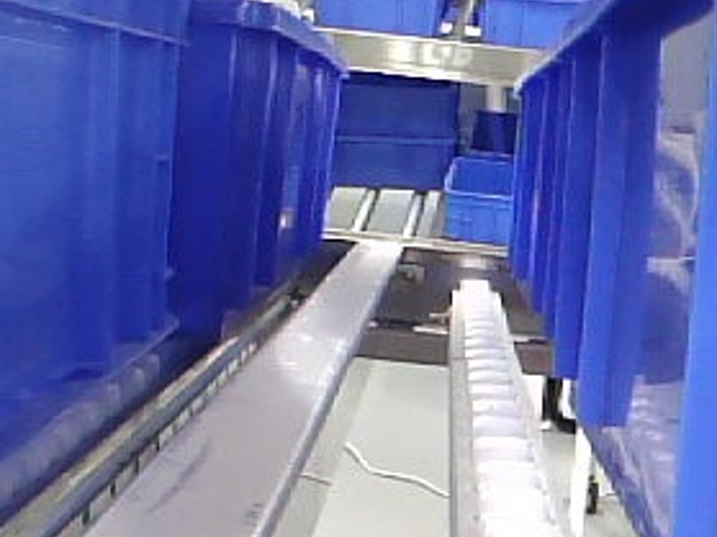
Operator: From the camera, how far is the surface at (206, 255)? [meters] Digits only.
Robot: 0.647
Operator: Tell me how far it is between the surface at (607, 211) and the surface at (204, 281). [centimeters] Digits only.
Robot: 27.1
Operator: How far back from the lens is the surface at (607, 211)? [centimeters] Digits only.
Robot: 43.3
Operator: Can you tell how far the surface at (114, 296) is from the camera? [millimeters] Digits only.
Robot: 492
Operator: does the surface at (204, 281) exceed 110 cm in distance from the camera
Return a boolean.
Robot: false
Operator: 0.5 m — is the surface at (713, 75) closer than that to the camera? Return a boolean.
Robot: true
